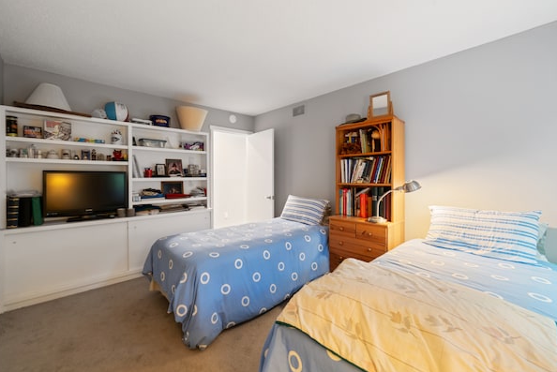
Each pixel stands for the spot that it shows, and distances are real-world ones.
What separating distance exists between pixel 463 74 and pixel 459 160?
814mm

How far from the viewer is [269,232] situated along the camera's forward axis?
262 centimetres

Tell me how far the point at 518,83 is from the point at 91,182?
437 cm

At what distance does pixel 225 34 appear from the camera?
199 centimetres

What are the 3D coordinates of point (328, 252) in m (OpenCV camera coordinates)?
(0.59, 0.79, 2.86)

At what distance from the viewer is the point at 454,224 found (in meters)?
2.07

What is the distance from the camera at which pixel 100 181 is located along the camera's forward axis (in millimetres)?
2851

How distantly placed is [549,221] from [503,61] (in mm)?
1388

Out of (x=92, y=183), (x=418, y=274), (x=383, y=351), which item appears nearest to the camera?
(x=383, y=351)

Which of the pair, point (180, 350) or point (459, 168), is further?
point (459, 168)

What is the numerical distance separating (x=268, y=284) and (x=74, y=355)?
148 centimetres

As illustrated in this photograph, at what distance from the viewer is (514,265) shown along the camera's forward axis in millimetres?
1650

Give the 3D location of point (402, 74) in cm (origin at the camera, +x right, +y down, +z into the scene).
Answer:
(137, -124, 270)

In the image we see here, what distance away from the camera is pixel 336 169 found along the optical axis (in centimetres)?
299

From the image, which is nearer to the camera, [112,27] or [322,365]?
[322,365]

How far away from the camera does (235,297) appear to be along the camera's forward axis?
1944 millimetres

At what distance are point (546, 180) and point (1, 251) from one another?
4788mm

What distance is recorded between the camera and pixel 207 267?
182 cm

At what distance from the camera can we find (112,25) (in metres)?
1.85

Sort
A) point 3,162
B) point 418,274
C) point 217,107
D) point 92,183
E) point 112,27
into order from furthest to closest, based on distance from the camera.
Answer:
point 217,107, point 92,183, point 3,162, point 112,27, point 418,274

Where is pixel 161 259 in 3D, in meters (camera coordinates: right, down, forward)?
(-1.09, 0.68, 2.21)

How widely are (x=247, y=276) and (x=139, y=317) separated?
3.58 ft

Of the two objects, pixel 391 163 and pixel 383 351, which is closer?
pixel 383 351
